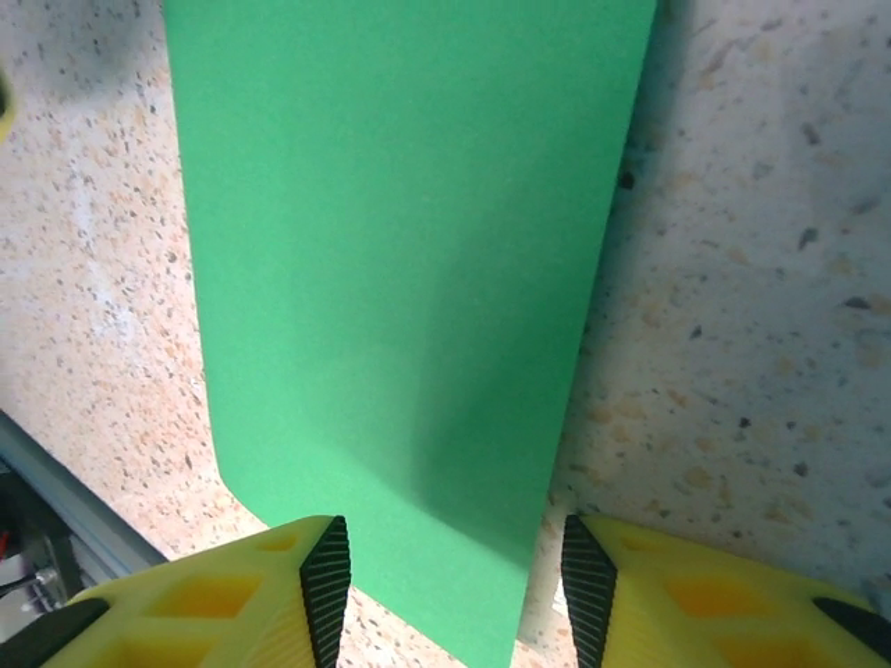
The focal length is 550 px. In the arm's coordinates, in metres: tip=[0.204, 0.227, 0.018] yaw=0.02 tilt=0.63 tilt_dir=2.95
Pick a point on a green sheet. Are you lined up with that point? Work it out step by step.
Green sheet: at (400, 166)
Where the gripper would land if it went straight down: (485, 513)
Offset right in the picture ≈ -0.016 m
Offset up in the picture ≈ 0.060 m
Picture right, in the arm's axes = (cos(yaw), sin(yaw)) = (cos(0.02), sin(0.02)) = (1.000, 0.020)
Picture up, in the arm's axes = (-sin(yaw), cos(yaw)) = (-0.020, 1.000)
Move = offset right × picture right + offset up × picture up = -0.016 × (1.000, 0.020) + 0.060 × (-0.020, 1.000) = (-0.017, 0.060) m
Target = tip + move = (0.204, 0.227) + (-0.017, 0.060) = (0.187, 0.287) m
Length of the move = √((-0.017)² + 0.060²) = 0.062 m
Lined up (within 0.02 m)? 0.062 ≥ 0.02, so no
